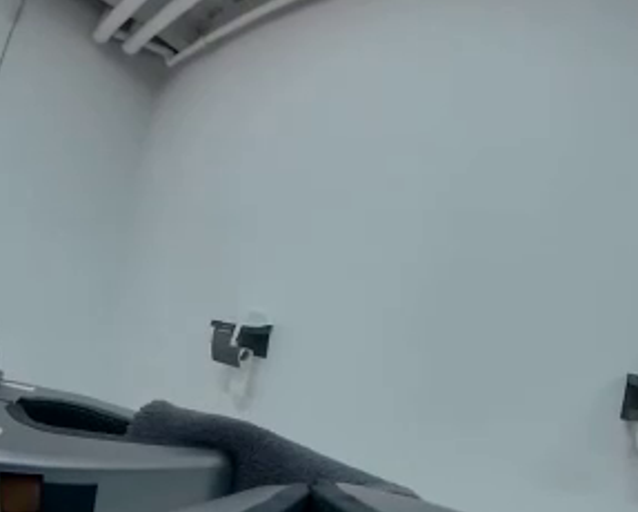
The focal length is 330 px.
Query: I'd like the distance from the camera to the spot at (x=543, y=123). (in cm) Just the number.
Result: 75.1
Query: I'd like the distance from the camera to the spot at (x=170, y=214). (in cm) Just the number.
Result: 147.4
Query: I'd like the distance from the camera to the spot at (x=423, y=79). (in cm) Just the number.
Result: 96.2
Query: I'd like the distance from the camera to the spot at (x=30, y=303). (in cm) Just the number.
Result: 127.0
